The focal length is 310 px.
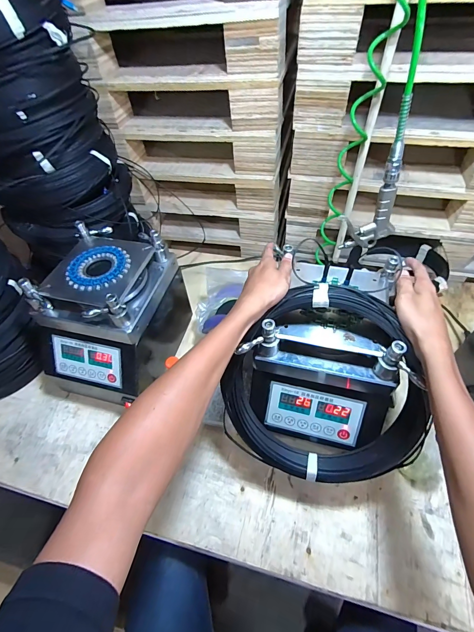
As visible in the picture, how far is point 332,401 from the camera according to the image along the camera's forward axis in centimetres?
50.2

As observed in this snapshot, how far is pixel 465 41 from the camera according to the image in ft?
2.66

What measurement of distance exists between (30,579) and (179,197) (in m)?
1.04

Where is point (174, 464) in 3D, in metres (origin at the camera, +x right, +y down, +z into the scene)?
(-0.060, 0.143, 0.296)

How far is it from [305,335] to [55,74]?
0.74 metres

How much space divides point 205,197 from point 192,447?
2.698 feet

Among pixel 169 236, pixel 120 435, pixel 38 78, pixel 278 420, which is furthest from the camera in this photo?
pixel 169 236

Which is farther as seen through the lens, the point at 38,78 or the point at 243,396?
the point at 38,78

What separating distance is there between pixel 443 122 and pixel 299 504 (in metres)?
0.90

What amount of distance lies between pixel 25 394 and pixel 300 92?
965 mm

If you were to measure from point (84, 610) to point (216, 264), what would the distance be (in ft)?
2.76

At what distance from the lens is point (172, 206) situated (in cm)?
108.0

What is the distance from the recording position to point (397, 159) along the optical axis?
0.46 m

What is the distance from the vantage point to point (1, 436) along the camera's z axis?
68.1 cm

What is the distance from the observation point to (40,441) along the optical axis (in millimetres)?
666

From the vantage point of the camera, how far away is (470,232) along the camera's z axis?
2.818ft

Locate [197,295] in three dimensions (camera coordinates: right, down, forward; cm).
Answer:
(-11.4, -5.9, 89.6)

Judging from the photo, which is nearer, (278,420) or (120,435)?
(120,435)

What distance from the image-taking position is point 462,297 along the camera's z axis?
83.9 centimetres

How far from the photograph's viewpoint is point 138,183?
1.00 m

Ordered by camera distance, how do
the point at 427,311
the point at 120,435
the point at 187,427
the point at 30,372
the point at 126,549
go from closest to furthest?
the point at 126,549 < the point at 120,435 < the point at 187,427 < the point at 427,311 < the point at 30,372

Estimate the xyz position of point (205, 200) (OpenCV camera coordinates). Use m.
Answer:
(-0.110, -0.405, 1.080)

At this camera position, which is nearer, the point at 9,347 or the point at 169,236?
the point at 9,347
